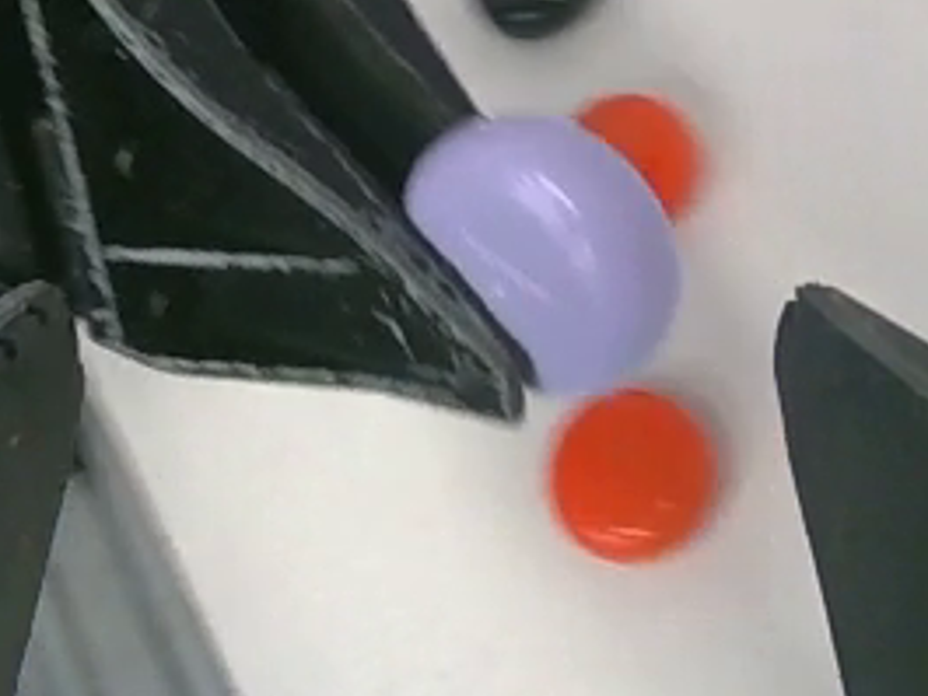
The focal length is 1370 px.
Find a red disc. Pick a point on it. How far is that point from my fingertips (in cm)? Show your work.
Where the fingertips would meet: pixel (429, 314), depth ≈ 14.9 cm
Red disc: pixel (635, 459), depth ≈ 38.4 cm
Forward = object depth - fingertip depth = 38.4 - 14.9 = 23.5 cm
Right of the fingertips ≈ 5.6 cm
Down from the fingertips ≈ 6.9 cm
Straight-line distance = √(forward² + right² + down²) = √(23.5² + 5.6² + 6.9²) = 25.1 cm
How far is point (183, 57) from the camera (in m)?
0.221
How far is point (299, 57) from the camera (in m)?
0.253
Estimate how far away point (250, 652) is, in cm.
43.7
